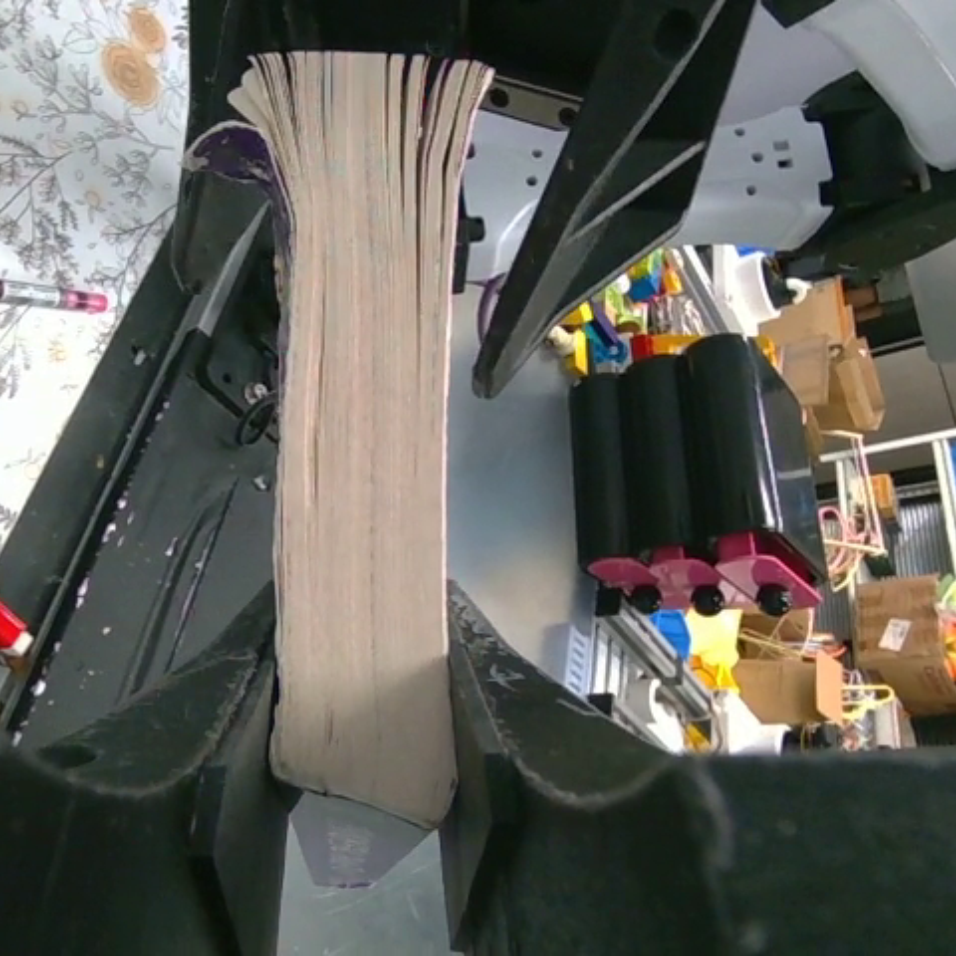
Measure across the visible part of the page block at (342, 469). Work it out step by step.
Physical size ≈ 10.9 cm
Edges: (326, 792), (364, 52)
Size in the image = √((364 - 326)² + (792 - 52)²) = 741 px
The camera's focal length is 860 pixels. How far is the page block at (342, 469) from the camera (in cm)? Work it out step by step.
Depth = focal length × physical size / size in the image = 860 × 10.9 / 741 = 12.7 cm
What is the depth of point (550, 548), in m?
0.794
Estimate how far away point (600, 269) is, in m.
0.210
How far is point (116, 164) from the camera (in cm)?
48.2
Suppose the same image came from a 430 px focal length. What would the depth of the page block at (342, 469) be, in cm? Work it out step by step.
Depth = focal length × physical size / size in the image = 430 × 10.9 / 741 = 6.3 cm
